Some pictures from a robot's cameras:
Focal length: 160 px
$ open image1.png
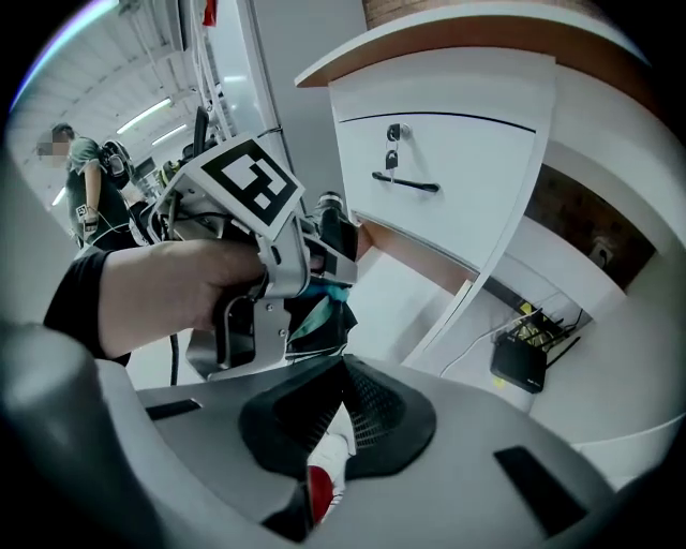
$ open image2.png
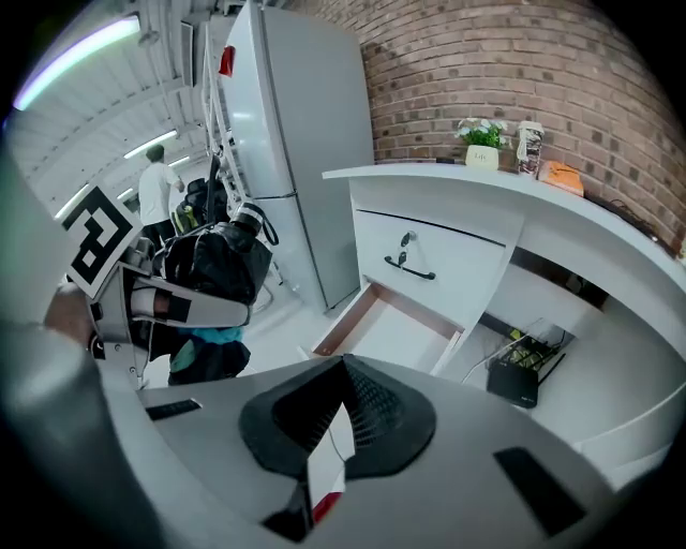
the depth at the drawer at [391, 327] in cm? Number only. 47.7
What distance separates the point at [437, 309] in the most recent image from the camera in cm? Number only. 30.0
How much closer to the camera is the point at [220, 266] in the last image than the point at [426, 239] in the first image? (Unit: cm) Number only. 10.9
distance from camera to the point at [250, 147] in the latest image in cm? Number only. 52.0
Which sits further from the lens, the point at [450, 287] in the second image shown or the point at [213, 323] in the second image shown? point at [450, 287] in the second image shown
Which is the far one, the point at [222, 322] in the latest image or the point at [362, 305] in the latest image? point at [362, 305] in the latest image
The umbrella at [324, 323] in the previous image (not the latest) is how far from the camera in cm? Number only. 16.2
